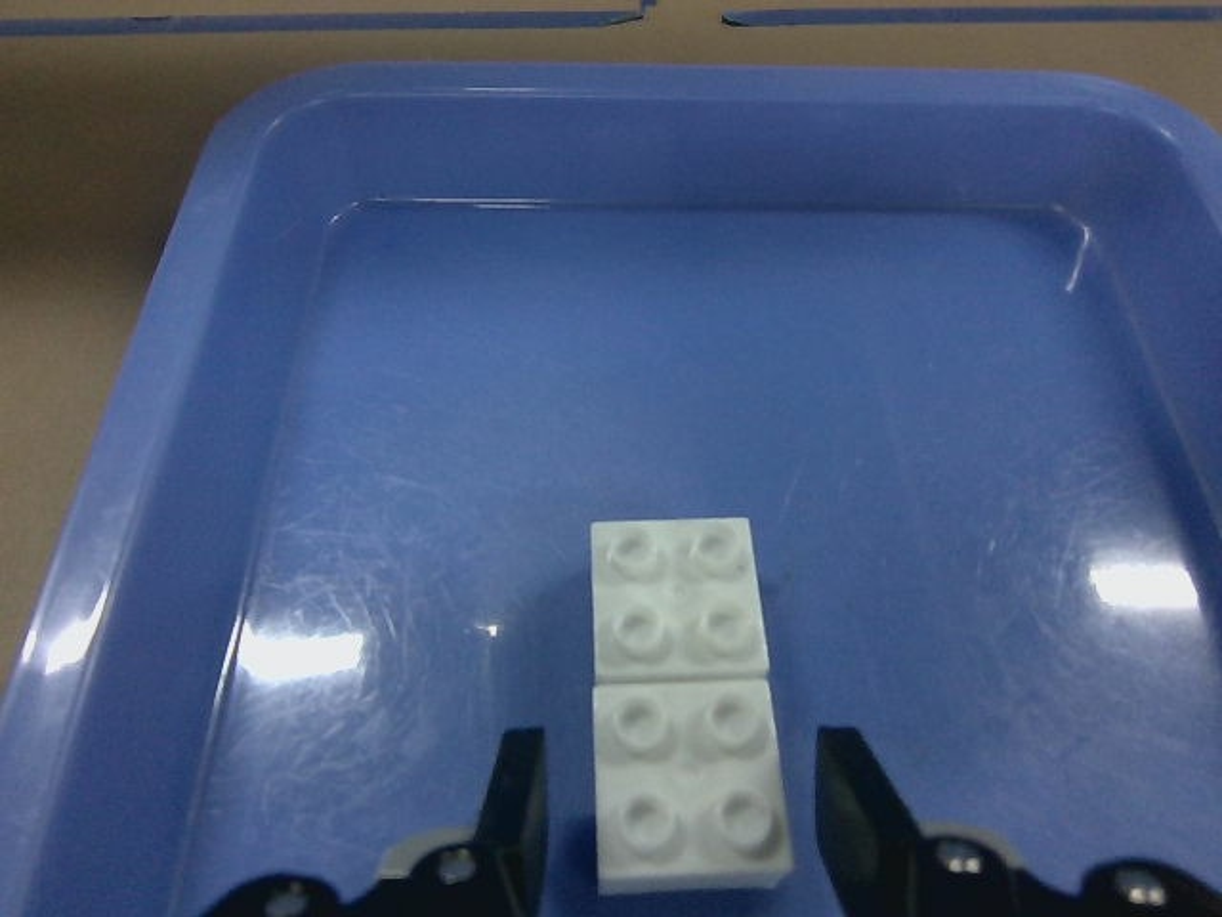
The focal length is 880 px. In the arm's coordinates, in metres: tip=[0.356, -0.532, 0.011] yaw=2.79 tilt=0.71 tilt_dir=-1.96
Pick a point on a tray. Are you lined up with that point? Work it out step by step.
Tray: pixel (892, 316)
Where the gripper would land if lowered straight down: (682, 784)
Error right in the image ≈ 0.062 m
Error up in the image ≈ 0.121 m
Image right, in the arm's axes = (cos(yaw), sin(yaw)) = (cos(2.79), sin(2.79)) = (-0.939, 0.344)
Image up, in the arm's axes = (-sin(yaw), cos(yaw)) = (-0.344, -0.939)
Move = error right * image right + error up * image up = 0.062 * (-0.939, 0.344) + 0.121 * (-0.344, -0.939) = (-0.100, -0.092) m
Goal = tip + move = (0.356, -0.532) + (-0.100, -0.092) = (0.256, -0.624) m
Distance to move = sqrt((-0.100)^2 + (-0.092)^2) = 0.136 m
Lined up (within 0.02 m)? 0.136 >= 0.02, so no
